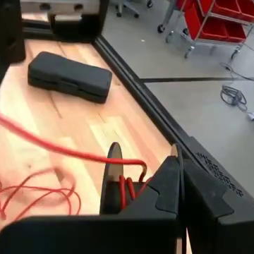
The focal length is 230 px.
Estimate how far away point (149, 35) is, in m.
3.147
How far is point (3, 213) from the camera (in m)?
0.272
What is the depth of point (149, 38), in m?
3.038
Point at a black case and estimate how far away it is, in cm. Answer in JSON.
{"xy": [69, 74], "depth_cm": 45.8}
